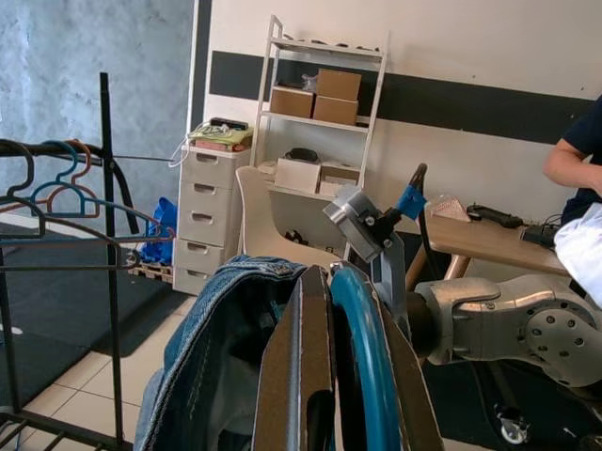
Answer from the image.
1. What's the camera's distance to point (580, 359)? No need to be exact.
approx. 269 millimetres
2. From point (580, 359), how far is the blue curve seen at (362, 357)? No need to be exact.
approx. 285 millimetres
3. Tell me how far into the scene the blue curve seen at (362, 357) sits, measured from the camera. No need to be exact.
approx. 66 millimetres
